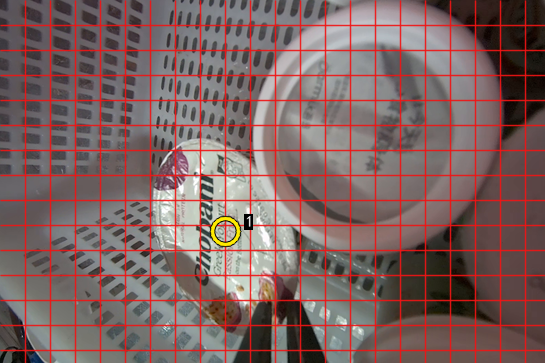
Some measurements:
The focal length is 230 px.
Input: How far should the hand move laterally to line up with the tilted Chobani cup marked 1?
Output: About 2.5 centimeters left.
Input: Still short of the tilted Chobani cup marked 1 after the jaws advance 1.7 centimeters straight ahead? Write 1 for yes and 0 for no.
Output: 1
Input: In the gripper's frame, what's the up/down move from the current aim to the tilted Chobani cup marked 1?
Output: Roughly 1.9 centimeters up.
